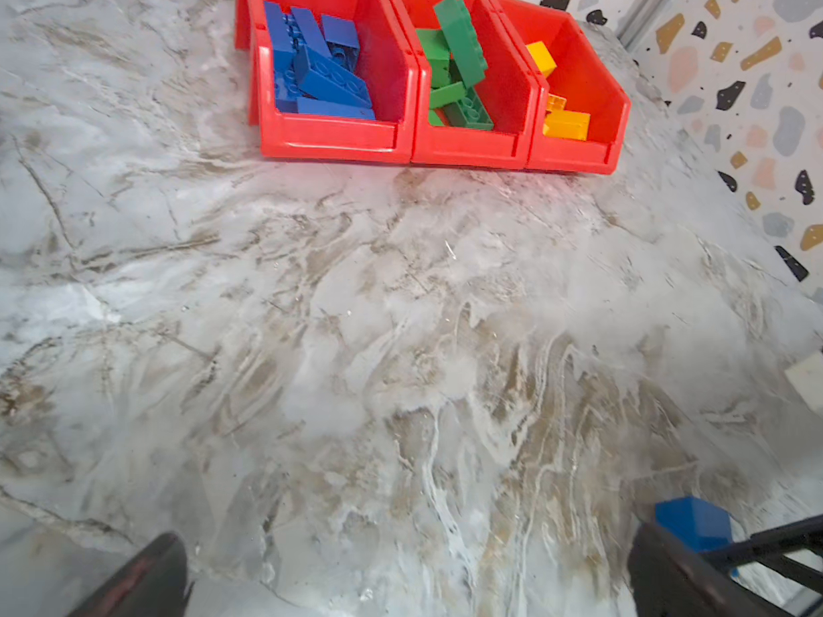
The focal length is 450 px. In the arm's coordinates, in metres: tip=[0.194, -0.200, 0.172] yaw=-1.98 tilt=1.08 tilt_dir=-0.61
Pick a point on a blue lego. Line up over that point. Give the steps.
Blue lego: pixel (309, 106)
Spot straight below the gripper: (281, 598)
Error right in the picture ≈ -0.029 m (measured parallel to the ground, though from here the point appears right of the landing spot)
Error up in the picture ≈ 0.300 m
Picture right, in the arm's axes = (cos(yaw), sin(yaw)) = (cos(-1.98), sin(-1.98)) = (-0.398, -0.917)
Picture up, in the arm's axes = (-sin(yaw), cos(yaw)) = (0.917, -0.398)
Move = error right · picture right + error up · picture up = -0.029 · (-0.398, -0.917) + 0.300 · (0.917, -0.398) = (0.287, -0.093) m
New position = tip + move = (0.194, -0.200) + (0.287, -0.093) = (0.481, -0.293) m
Distance to move = √(0.287² + (-0.093)²) = 0.302 m
Lined up before the move (within 0.02 m)? 0.302 ≥ 0.02, so no
